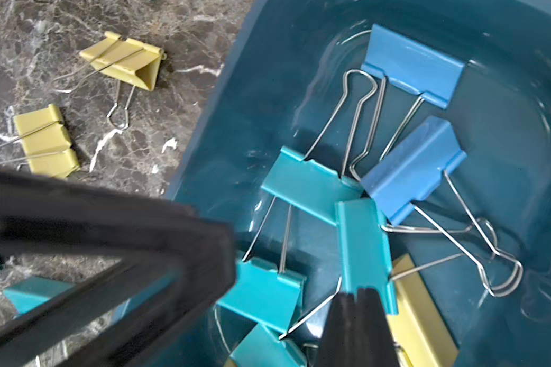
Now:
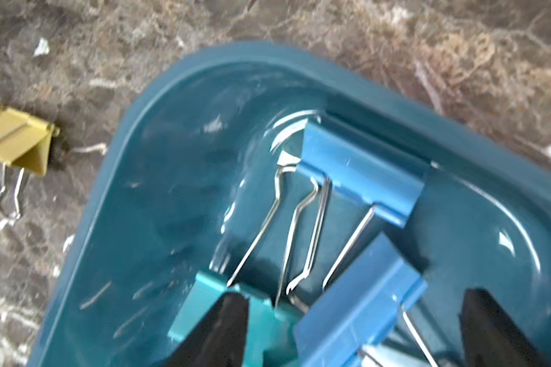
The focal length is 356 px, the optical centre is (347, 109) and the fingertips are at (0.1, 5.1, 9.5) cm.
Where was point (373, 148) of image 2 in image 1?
[423, 43]
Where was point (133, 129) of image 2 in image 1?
[261, 5]
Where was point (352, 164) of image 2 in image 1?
[407, 55]
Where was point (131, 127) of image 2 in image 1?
[260, 3]
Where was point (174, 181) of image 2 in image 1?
[274, 69]
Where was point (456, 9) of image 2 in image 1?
out of view
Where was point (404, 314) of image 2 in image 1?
[446, 177]
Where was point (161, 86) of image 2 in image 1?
out of view
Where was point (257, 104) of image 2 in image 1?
[335, 14]
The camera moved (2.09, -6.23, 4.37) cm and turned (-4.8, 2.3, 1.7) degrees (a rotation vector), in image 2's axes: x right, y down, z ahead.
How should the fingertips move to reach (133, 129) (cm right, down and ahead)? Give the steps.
Same point in image 1: (261, 5)
Lens distortion: small
Corrected for the turn = (261, 5) rotated by (4.8, -2.3, -1.7) degrees = (239, -27)
Parallax in y = -27 - 129 = -156 px
Pixels from centre = -27 - 109 = -136 px
Depth = (focal length * move down - pixels from centre * move ahead) / parallax = (356 * (-6.23) - (-136) * 4.37) / (-156) = (-2217.88 - (-594.32)) / (-156) = -1623.56 / (-156) = 10.4 cm
Right of the camera = (x - centre x) * depth / focal length = (133 - 347) * 10.4 / 356 = -6.3 cm
Down from the camera = (y - centre y) * depth / focal length = (129 - 109) * 10.4 / 356 = 0.6 cm
From the fingertips = (right, down, depth) - fingertips = (-6.3, 0.6, 10.4) - (0.1, 5.1, 9.5) = (-6.4, -4.5, 0.9) cm
Between the fingers? no
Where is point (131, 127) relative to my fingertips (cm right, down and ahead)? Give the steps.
Same point in image 1: (260, 3)
Lens distortion: small
Corrected for the turn = (260, 3) rotated by (4.8, -2.3, -1.7) degrees = (238, -29)
Parallax in y = -29 - 127 = -156 px
Pixels from centre = -29 - 109 = -138 px
Depth = (focal length * move down - pixels from centre * move ahead) / parallax = (356 * (-6.23) - (-138) * 4.37) / (-156) = (-2217.88 - (-603.06)) / (-156) = -1614.82 / (-156) = 10.4 cm
Right of the camera = (x - centre x) * depth / focal length = (131 - 347) * 10.4 / 356 = -6.3 cm
Down from the camera = (y - centre y) * depth / focal length = (127 - 109) * 10.4 / 356 = 0.5 cm
From the fingertips = (right, down, depth) - fingertips = (-6.3, 0.5, 10.4) - (0.1, 5.1, 9.5) = (-6.4, -4.6, 0.9) cm
Between the fingers? no
